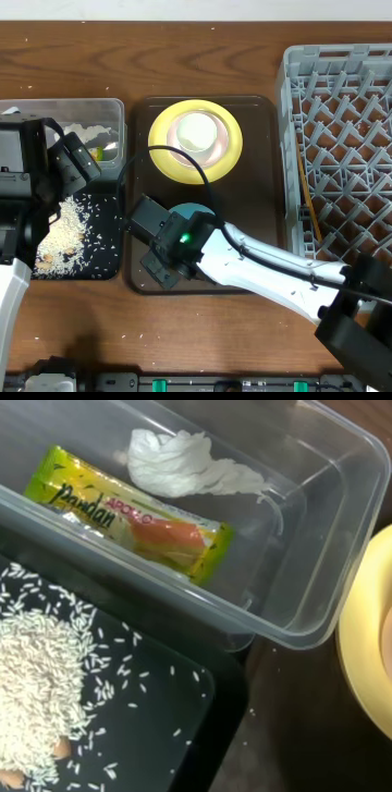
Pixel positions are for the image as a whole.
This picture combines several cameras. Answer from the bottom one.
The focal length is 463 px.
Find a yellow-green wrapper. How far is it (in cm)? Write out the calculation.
Position in the image: (127, 513)
Edges: (37, 468), (219, 559)
Apparent size = √((219 − 37)² + (559 − 468)²) = 203 px
True size ≈ 13.3 cm
Depth = focal length × true size / apparent size = 463 × 13.3 / 203 = 30.3 cm
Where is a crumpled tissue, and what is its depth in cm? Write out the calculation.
Position in the image: (184, 463)
Edges: (125, 462), (248, 467)
Apparent size = √((248 − 125)² + (467 − 462)²) = 123 px
True size ≈ 8.6 cm
Depth = focal length × true size / apparent size = 463 × 8.6 / 123 = 32.4 cm
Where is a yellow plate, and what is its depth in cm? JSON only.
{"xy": [377, 626], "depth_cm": 34.9}
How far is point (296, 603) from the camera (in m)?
0.273
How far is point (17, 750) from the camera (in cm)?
27.9
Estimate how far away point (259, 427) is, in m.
0.294
